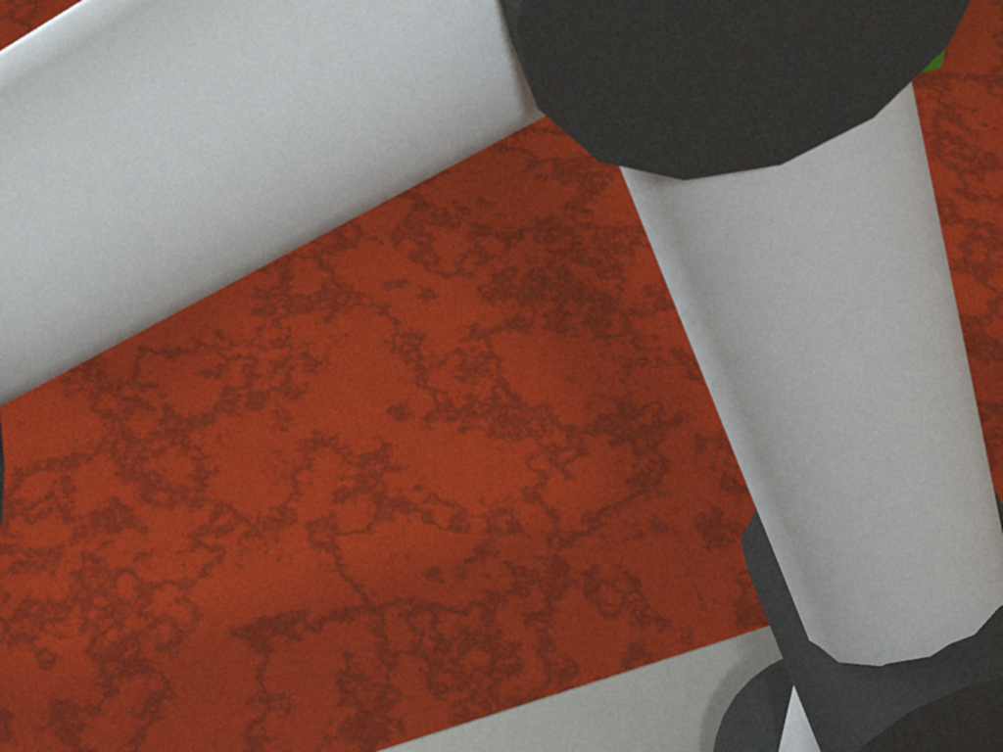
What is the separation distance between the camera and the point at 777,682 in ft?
2.432

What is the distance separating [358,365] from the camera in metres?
1.738

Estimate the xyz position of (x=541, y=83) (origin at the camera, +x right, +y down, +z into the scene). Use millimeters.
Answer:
(7, -55, 344)

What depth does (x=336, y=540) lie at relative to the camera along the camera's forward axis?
1.602 meters

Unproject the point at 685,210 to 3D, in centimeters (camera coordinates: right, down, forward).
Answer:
(4.2, -3.8, 41.7)

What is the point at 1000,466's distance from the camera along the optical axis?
5.435 ft

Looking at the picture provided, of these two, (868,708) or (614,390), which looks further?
(614,390)

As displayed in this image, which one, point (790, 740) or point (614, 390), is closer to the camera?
point (790, 740)

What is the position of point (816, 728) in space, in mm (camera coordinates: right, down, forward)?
(107, 120, 616)

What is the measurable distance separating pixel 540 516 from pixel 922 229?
119.1 cm

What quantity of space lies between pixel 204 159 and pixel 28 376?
81 millimetres

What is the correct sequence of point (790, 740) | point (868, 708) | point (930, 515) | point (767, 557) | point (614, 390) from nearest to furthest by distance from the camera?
point (930, 515) < point (868, 708) < point (767, 557) < point (790, 740) < point (614, 390)

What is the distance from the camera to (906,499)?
1.675 feet

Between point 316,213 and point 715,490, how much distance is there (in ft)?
4.179

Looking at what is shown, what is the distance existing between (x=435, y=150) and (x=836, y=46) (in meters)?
0.086

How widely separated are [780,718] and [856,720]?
0.145m

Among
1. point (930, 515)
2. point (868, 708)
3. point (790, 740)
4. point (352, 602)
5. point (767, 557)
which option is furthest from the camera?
point (352, 602)

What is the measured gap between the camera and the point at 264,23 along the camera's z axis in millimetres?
367

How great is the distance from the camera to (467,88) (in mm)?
368

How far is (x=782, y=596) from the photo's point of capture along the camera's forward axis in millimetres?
633

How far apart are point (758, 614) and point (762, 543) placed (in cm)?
92.5

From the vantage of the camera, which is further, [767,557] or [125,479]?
[125,479]

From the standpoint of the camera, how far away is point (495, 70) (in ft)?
1.199
